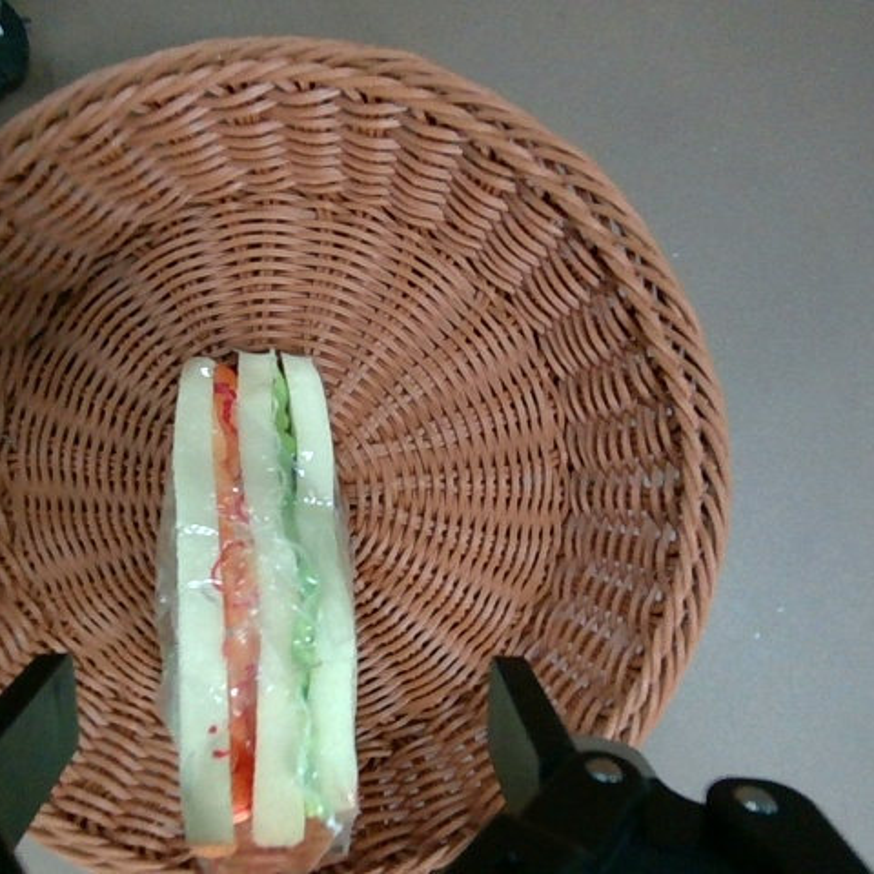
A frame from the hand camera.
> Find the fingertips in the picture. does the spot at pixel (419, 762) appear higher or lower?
Lower.
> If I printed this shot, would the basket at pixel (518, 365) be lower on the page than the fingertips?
No.
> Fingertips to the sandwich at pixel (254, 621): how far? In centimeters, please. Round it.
3 cm.
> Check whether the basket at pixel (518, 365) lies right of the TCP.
Yes.
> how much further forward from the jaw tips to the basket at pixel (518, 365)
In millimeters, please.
110 mm.
